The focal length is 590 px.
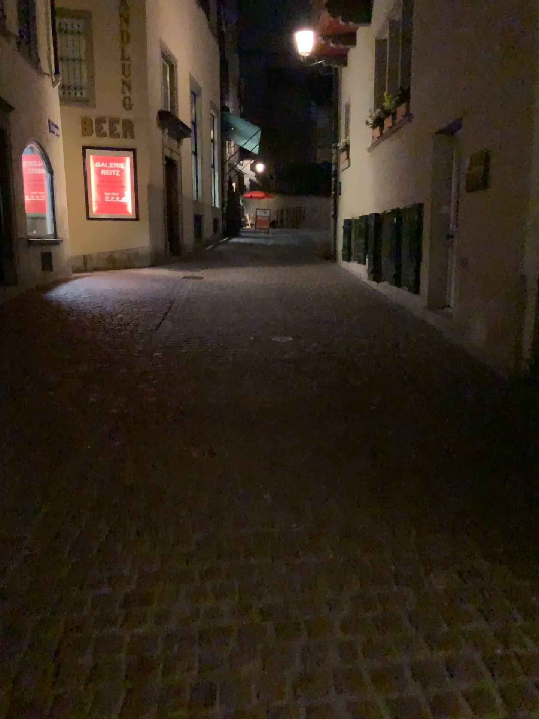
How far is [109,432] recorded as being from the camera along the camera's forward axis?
349 centimetres

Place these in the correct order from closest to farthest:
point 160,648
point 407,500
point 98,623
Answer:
1. point 160,648
2. point 98,623
3. point 407,500

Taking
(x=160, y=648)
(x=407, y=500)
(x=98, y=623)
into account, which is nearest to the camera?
(x=160, y=648)

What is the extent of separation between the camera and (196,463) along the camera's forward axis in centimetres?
306

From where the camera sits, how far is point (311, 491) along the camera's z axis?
108 inches

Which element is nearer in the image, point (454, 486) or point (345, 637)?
point (345, 637)

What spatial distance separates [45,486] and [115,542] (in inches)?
26.1

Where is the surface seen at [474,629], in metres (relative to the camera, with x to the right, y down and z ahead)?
(0.63, 0.85, 1.81)

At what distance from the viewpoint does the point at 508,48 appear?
4133 mm

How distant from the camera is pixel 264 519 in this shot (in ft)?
8.17

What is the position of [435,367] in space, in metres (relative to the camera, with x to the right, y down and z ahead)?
(1.29, 0.13, 4.59)

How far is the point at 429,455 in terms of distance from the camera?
10.1ft

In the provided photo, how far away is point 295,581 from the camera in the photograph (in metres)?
2.07

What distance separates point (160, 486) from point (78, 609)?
2.88 ft

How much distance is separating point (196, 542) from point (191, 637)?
1.74 ft

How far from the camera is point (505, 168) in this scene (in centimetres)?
436

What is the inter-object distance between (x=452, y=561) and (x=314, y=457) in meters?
1.05

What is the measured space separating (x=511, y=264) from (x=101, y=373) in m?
3.23

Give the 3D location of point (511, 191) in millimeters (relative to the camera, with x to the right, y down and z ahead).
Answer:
(1774, -1174, 4348)

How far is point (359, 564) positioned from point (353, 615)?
0.28m

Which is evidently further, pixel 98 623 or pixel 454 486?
pixel 454 486

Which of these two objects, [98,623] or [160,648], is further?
[98,623]

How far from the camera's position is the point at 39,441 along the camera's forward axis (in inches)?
131
